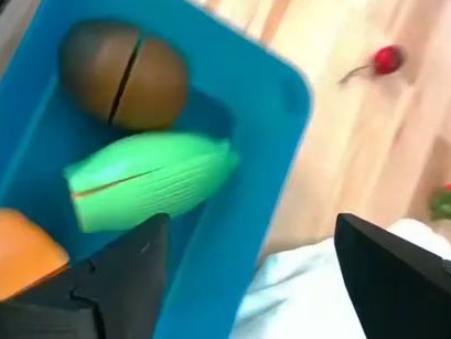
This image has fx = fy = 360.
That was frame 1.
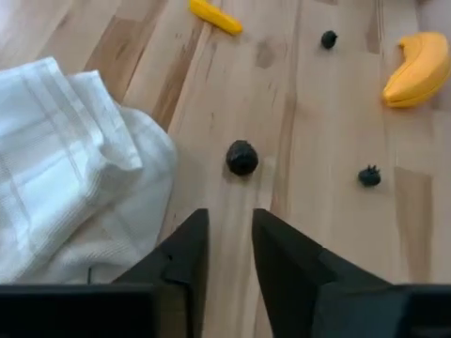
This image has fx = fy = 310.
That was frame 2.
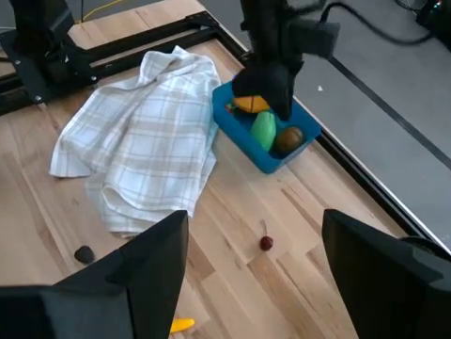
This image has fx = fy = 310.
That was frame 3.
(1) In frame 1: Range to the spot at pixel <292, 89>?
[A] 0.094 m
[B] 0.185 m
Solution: B
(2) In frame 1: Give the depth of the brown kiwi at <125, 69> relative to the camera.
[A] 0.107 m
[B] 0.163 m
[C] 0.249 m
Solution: B
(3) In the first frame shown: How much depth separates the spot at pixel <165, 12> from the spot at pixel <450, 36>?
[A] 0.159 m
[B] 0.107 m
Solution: A
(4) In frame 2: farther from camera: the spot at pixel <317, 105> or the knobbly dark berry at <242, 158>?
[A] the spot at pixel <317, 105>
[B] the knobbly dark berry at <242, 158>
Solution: A
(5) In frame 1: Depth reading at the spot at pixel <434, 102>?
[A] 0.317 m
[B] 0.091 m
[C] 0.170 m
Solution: A
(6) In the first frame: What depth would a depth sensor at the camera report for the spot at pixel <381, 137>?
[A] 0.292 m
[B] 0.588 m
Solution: A
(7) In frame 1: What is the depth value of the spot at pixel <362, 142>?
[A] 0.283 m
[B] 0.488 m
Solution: A
